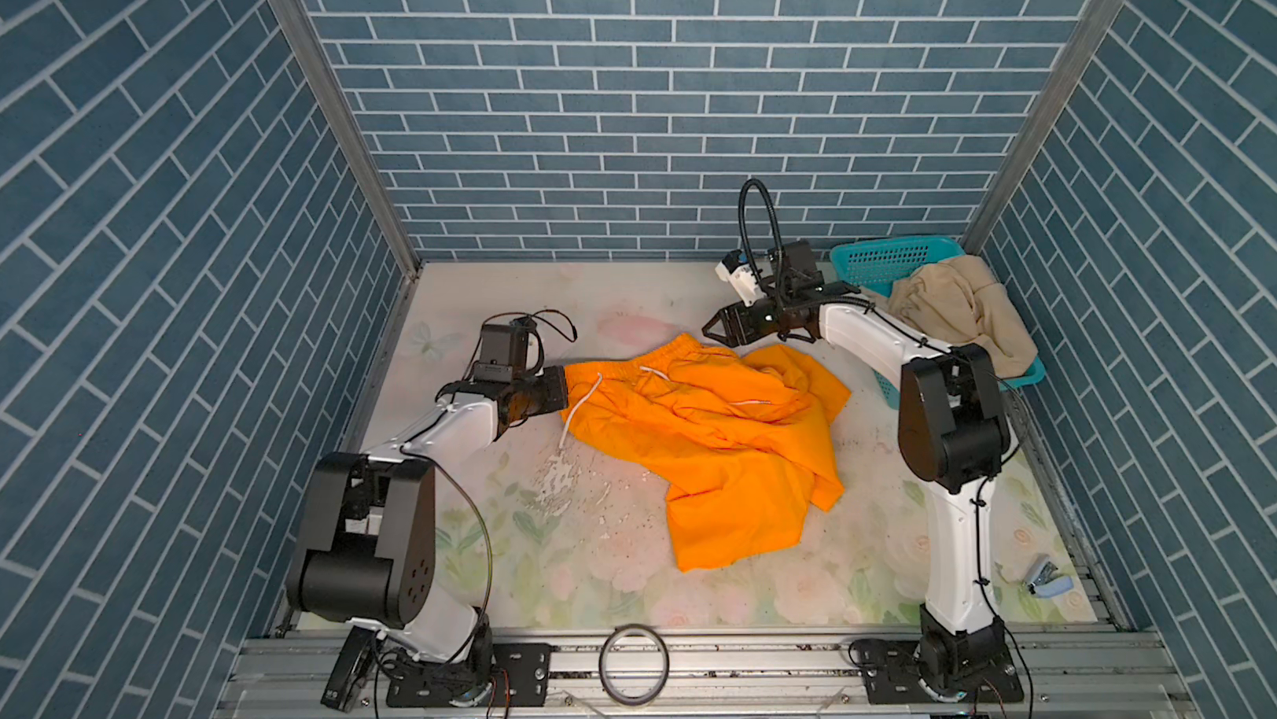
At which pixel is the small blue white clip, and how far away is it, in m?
(1047, 582), 0.810 m
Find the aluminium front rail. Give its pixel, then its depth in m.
(703, 708), 0.734 m
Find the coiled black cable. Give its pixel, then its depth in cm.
(655, 691), 73.3 cm
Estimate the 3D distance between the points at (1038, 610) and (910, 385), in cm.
49.2
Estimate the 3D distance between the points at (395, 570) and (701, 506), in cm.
52.0
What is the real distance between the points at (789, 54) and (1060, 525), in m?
0.86
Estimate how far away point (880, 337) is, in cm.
66.2
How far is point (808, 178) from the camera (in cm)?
112.2
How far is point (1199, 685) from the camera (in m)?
0.72
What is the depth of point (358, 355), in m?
1.09
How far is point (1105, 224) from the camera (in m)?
0.88
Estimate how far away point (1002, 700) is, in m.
0.73
